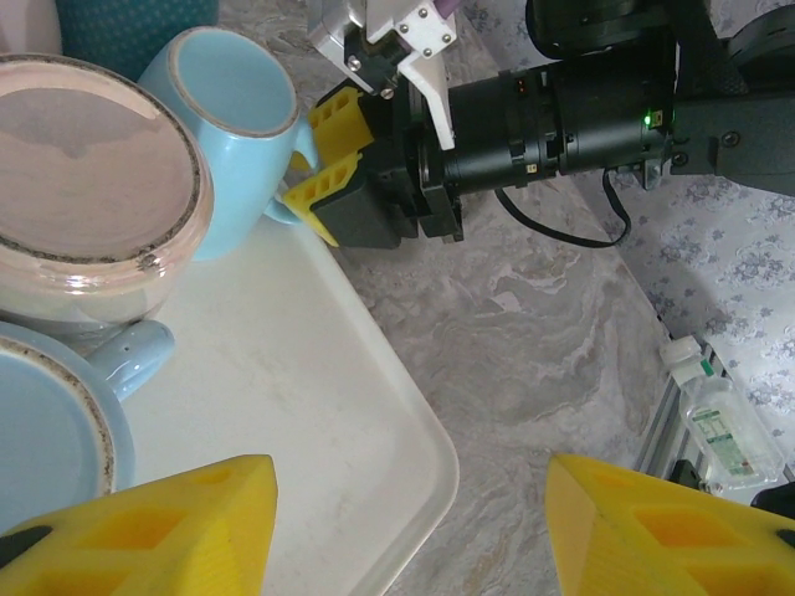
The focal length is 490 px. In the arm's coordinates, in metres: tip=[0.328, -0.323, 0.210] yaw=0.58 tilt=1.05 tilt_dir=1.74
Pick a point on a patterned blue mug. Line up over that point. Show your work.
Patterned blue mug: pixel (112, 34)
Spot straight below the gripper: (185, 521)
Gap right in the picture ~ -0.089 m
Gap up in the picture ~ 0.203 m
Picture right, in the arm's axes = (cos(yaw), sin(yaw)) = (cos(0.58), sin(0.58)) = (0.836, 0.548)
Picture up, in the arm's axes = (-sin(yaw), cos(yaw)) = (-0.548, 0.836)
Move = gap right * picture right + gap up * picture up = -0.089 * (0.836, 0.548) + 0.203 * (-0.548, 0.836) = (-0.186, 0.121) m
Goal = tip + move = (0.328, -0.323) + (-0.186, 0.121) = (0.142, -0.202) m
Distance to move = sqrt((-0.186)**2 + 0.121**2) = 0.222 m
Lined up before the move (within 0.02 m)? 0.222 >= 0.02, so no
